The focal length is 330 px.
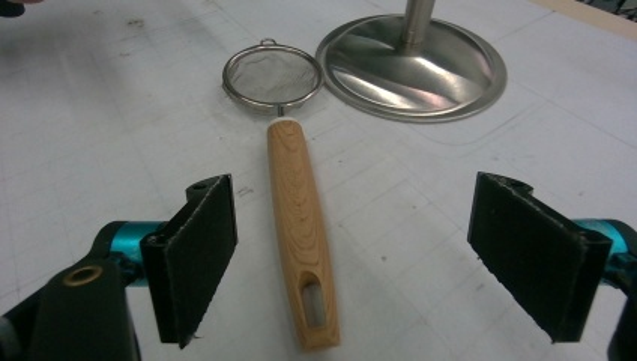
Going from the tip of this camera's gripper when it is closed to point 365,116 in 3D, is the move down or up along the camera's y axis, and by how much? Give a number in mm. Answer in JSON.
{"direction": "up", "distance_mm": 50}

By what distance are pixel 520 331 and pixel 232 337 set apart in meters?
0.123

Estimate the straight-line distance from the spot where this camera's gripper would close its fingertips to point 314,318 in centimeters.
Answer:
5.5

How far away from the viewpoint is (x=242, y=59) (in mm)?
265

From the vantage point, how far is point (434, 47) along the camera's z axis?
25.7 centimetres

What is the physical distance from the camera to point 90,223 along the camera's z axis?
0.572 feet

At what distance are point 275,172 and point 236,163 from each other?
37mm

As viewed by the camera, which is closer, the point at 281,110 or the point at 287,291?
the point at 287,291

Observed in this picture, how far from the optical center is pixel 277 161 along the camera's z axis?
17.7 cm

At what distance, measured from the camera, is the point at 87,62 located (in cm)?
27.0

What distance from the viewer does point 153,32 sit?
0.982 ft

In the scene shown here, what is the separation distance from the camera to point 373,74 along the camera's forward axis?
0.244m

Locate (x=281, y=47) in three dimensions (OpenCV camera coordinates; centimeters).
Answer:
(-3.0, -10.9, 26.8)

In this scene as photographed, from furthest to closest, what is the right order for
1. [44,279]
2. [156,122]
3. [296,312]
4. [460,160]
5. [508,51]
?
[508,51], [156,122], [460,160], [44,279], [296,312]

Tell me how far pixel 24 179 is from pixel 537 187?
30.0cm

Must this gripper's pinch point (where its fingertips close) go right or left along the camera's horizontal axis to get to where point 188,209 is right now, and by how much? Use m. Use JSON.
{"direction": "left", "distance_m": 0.039}

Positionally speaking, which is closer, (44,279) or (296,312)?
(296,312)

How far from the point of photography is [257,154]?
203 millimetres

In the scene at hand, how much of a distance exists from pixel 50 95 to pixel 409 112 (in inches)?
10.41

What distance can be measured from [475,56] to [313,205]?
0.631 ft

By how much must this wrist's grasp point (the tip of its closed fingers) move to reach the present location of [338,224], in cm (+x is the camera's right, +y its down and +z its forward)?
(0.2, 1.7, 5.9)

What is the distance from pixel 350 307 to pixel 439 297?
0.133ft

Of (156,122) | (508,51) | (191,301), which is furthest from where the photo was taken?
(508,51)

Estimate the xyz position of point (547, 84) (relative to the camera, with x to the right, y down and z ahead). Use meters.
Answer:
(0.171, -0.071, 0.242)

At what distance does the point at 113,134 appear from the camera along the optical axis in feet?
0.709

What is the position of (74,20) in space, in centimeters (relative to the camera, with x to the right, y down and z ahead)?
(-23.6, -15.5, 31.4)

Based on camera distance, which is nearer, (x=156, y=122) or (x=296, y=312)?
(x=296, y=312)
